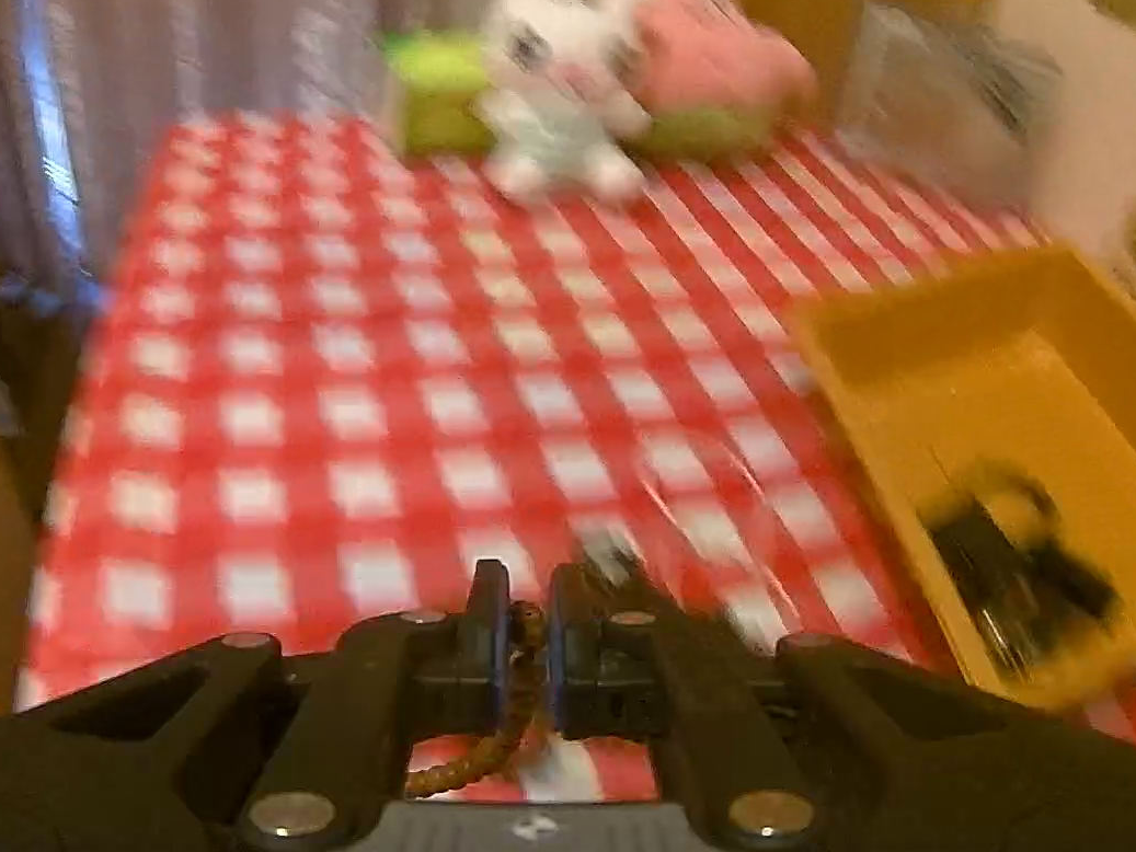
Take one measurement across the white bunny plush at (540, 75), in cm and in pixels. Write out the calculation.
Physical span ≈ 10.5 cm
Opposite edges: (489, 75), (631, 75)
Apparent span = 631 − 489 = 142 px
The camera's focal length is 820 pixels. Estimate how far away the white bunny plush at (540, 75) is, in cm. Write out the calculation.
Distance = focal length × physical span / apparent span = 820 × 10.5 / 142 = 60.6 cm
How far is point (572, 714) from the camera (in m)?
0.098
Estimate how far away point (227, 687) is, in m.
0.079
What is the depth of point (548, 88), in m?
0.567
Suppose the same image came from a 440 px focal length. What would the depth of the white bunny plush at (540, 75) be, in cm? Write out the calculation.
Distance = focal length × physical span / apparent span = 440 × 10.5 / 142 = 32.5 cm
